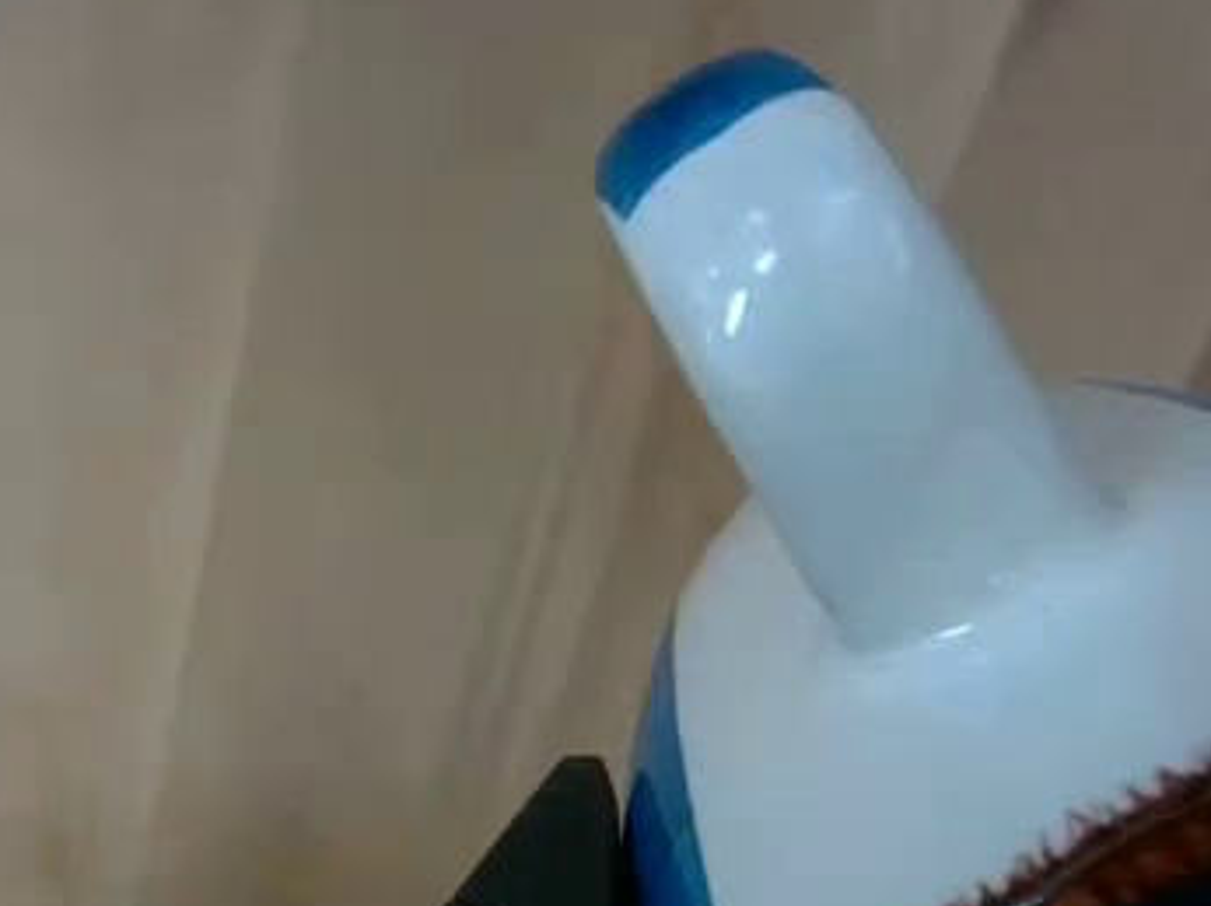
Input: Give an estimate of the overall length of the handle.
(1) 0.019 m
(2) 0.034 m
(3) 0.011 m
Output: (2) 0.034 m
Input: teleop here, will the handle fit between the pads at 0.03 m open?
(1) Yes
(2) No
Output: (1) Yes
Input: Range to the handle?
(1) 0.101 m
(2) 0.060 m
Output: (2) 0.060 m
